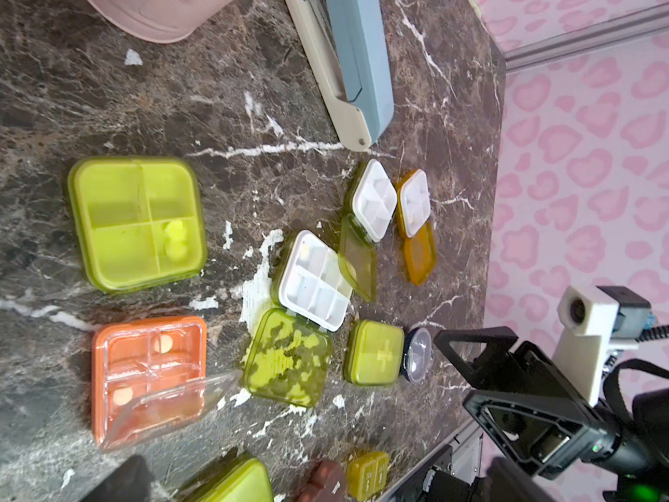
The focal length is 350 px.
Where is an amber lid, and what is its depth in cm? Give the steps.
Pixel: (420, 258)
Edge pixels: (416, 233), (422, 283)
Size in pixels = √((422 - 416)² + (283 - 233)²) = 50 px
Actual size ≈ 7.1 cm
Depth = focal length · actual size / size in pixels = 350 · 7.1 / 50 = 49.7 cm
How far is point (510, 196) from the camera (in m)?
0.800
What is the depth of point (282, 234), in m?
0.307
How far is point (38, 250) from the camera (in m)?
0.181
